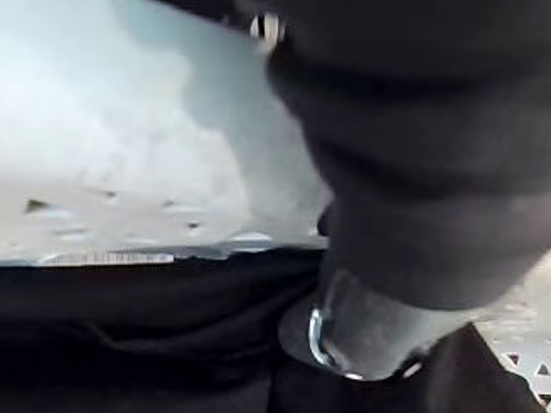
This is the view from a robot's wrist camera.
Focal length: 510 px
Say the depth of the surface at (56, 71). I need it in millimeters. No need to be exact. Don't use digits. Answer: Fifty-nine millimetres
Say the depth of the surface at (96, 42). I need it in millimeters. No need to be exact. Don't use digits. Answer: Sixty-one millimetres
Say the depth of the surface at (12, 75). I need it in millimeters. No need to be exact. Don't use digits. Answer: Fifty-six millimetres
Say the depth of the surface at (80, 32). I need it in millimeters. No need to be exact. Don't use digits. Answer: Sixty millimetres
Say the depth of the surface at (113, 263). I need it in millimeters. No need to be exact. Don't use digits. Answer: One hundred six millimetres
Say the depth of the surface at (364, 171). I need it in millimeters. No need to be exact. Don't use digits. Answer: Sixty-four millimetres
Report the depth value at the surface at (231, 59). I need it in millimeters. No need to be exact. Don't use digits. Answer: Sixty-nine millimetres
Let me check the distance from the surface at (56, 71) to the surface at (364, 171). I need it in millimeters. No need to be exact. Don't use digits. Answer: Thirty-eight millimetres
